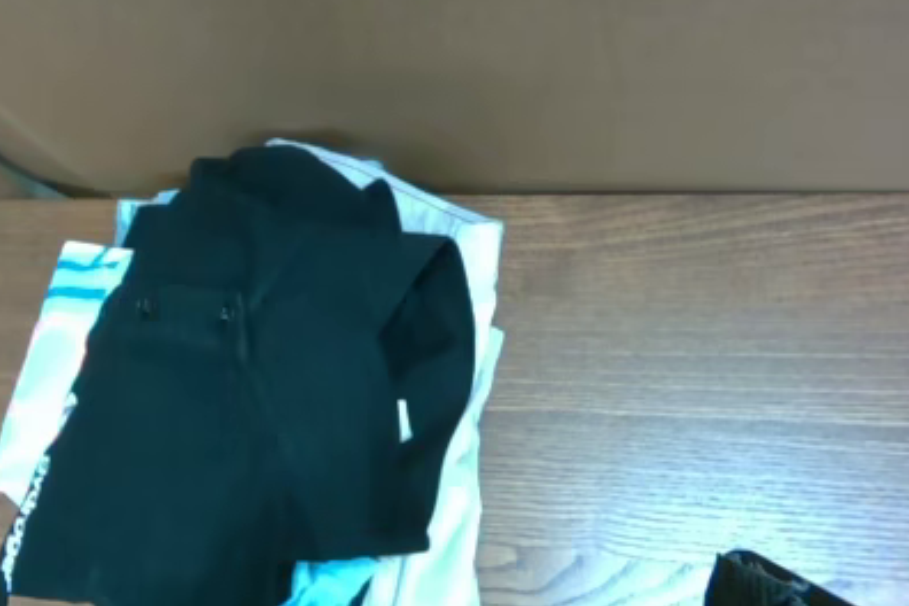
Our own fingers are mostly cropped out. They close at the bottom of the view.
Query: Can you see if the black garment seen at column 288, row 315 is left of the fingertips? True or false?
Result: true
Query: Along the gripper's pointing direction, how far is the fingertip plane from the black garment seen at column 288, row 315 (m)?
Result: About 0.237 m.
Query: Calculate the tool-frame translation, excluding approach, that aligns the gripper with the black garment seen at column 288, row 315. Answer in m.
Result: 0.030 m left, 0.080 m down.
